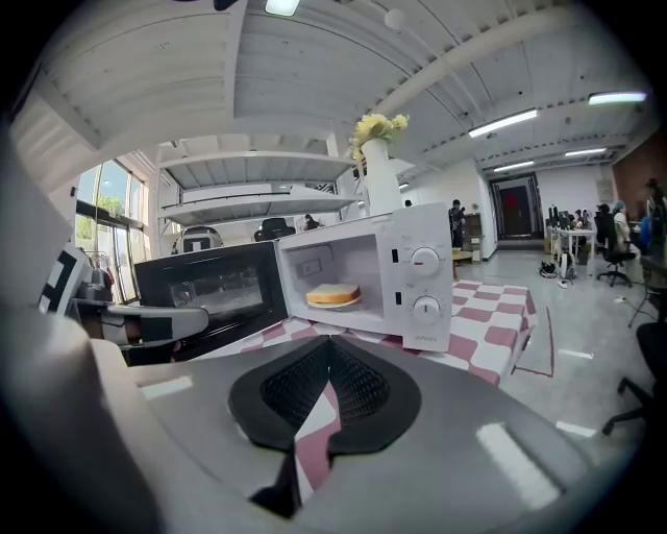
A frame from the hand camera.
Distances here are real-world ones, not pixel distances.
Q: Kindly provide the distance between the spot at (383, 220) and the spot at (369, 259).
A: 31.0 cm
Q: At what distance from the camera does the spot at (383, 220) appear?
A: 26.3 cm
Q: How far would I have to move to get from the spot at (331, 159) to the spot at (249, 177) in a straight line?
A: 91.2 cm
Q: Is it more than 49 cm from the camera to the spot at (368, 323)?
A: nope
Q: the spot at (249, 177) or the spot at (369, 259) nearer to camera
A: the spot at (369, 259)
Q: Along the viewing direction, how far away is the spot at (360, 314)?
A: 34.7 cm
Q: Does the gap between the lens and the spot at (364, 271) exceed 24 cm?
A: yep
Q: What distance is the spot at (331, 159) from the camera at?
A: 147.3 cm
